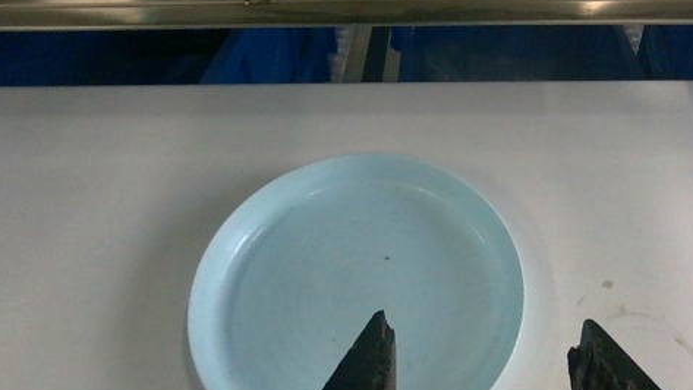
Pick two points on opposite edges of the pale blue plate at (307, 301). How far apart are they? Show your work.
Actual size ≈ 18.4 cm
Endpoints: (188, 319), (522, 270)
Size in the image = √((522 − 188)² + (319 − 270)²) = 338 px
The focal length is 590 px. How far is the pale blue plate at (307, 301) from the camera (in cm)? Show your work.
Depth = focal length × actual size / size in the image = 590 × 18.4 / 338 = 32.1 cm
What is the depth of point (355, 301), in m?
0.338
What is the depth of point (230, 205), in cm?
38.6
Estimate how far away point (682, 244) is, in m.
0.363
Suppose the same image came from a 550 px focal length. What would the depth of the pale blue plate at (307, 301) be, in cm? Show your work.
Depth = focal length × actual size / size in the image = 550 × 18.4 / 338 = 29.9 cm
